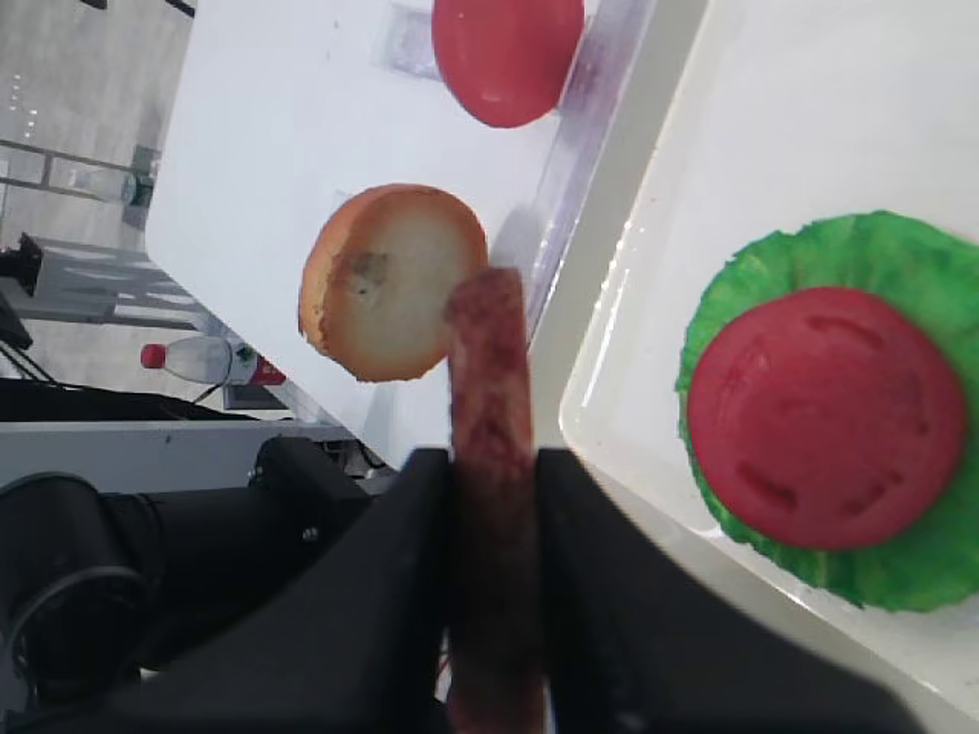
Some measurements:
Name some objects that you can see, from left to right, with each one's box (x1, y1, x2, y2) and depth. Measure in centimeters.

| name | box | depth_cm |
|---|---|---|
| clear plastic bottle | [67, 168, 138, 205] | 283.8 |
| clear plastic bottle | [141, 336, 286, 385] | 101.6 |
| bread bun | [298, 185, 488, 382] | 32.4 |
| red tomato slice | [433, 0, 584, 128] | 30.8 |
| white tray | [561, 0, 979, 717] | 28.1 |
| green lettuce leaf | [676, 211, 979, 612] | 22.4 |
| red tomato slice | [688, 287, 967, 550] | 23.3 |

